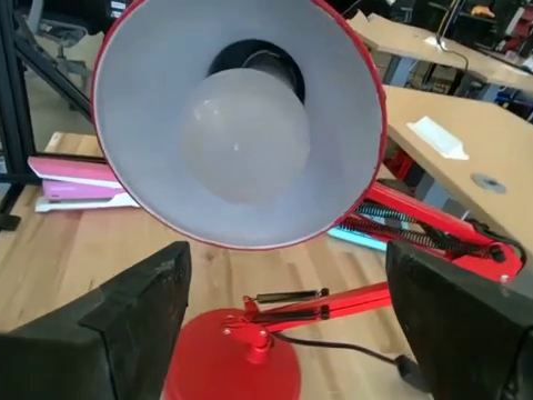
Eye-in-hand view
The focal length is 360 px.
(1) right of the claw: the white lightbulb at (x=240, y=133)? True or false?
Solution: False.
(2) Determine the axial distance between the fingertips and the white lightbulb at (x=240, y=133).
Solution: 5.7 cm.
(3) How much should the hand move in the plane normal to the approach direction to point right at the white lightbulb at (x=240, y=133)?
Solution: 1.7 cm to the left, 2.9 cm up.
